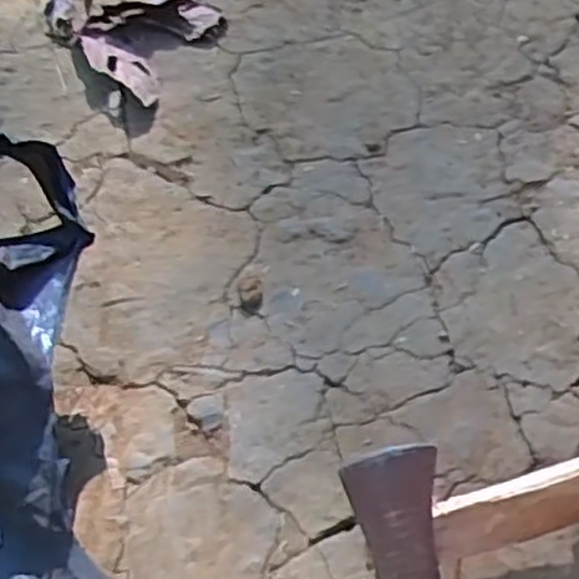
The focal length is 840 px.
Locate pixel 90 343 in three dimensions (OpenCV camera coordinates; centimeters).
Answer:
(-12.6, 3.4, 54.2)

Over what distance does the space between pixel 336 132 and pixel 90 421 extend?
10.77 inches

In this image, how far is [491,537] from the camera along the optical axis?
0.42 metres

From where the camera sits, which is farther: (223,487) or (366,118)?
(366,118)

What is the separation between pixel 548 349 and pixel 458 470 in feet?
0.33

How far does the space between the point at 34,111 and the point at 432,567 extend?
0.45m

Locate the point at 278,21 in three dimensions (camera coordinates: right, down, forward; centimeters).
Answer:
(-1.0, -22.9, 70.4)

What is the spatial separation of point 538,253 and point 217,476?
10.04 inches

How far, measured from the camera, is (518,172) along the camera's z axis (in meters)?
0.60

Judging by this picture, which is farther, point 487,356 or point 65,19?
point 65,19

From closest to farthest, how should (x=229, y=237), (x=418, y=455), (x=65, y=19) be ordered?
(x=418, y=455) < (x=229, y=237) < (x=65, y=19)

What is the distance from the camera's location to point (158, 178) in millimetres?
616

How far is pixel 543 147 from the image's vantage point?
60.8 cm

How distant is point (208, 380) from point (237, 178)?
0.537ft

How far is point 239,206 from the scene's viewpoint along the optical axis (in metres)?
0.59

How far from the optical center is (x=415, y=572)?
0.42m

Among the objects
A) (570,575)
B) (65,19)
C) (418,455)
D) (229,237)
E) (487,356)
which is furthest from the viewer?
(65,19)

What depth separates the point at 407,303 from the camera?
0.54 metres

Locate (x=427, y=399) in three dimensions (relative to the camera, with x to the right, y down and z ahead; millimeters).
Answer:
(83, 65, 502)

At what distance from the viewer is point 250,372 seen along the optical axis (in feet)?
1.70

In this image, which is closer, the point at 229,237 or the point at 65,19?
the point at 229,237

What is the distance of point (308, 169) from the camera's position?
2.006 ft

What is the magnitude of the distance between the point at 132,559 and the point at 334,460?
120 millimetres
